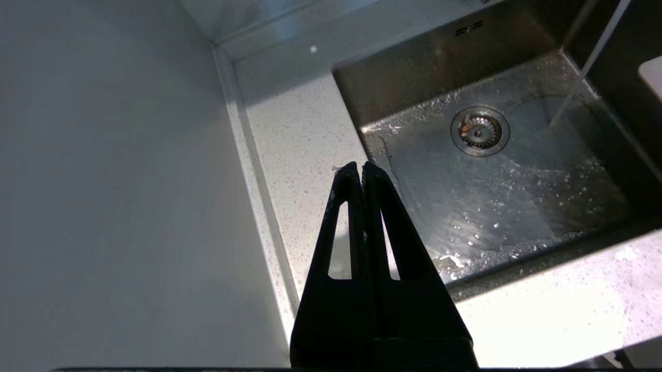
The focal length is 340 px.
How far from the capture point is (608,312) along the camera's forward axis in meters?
0.38

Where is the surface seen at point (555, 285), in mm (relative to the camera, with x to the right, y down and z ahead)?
(265, 112, 397)

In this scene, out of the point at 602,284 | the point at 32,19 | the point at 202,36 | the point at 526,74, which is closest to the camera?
the point at 32,19

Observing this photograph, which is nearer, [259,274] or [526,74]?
[259,274]

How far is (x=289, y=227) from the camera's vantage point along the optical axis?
478 millimetres

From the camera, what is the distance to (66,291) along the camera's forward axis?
0.595ft

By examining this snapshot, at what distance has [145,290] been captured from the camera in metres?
0.24

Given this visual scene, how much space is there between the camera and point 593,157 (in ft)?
2.14

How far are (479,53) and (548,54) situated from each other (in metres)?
0.19

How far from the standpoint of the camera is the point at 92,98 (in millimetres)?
254

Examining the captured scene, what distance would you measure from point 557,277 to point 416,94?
1.478 feet

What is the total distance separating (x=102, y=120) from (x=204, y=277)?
0.16 metres

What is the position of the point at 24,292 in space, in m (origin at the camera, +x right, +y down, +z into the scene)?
(-0.150, 0.049, 0.162)

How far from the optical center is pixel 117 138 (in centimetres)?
26.5

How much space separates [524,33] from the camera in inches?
25.30

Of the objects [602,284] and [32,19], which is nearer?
[32,19]

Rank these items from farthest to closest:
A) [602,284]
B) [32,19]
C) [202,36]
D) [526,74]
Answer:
[526,74], [202,36], [602,284], [32,19]

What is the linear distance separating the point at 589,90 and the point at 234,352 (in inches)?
31.82

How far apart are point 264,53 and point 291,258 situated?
35.6 cm

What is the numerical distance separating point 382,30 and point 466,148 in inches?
11.94

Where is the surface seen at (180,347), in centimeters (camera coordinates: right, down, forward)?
(-11.5, 11.9, 25.3)

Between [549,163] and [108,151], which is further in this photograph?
[549,163]

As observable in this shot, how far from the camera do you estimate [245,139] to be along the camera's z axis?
51.7cm
